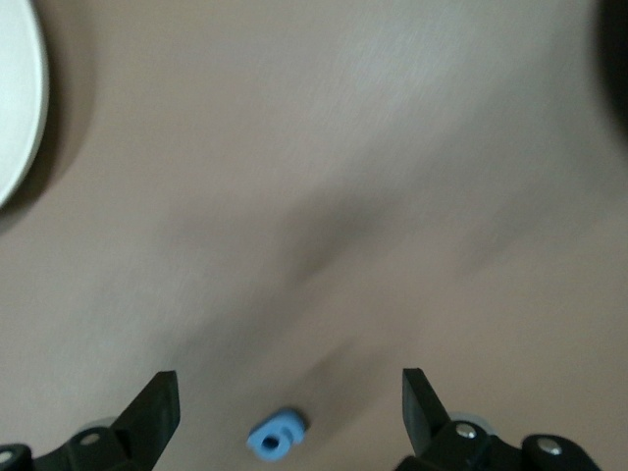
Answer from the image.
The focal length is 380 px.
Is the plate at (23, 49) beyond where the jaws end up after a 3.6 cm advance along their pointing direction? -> Yes
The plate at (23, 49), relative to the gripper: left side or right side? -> left
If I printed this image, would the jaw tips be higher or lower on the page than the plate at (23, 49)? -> Lower
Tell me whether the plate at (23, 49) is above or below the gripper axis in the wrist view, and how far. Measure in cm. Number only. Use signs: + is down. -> -15.1
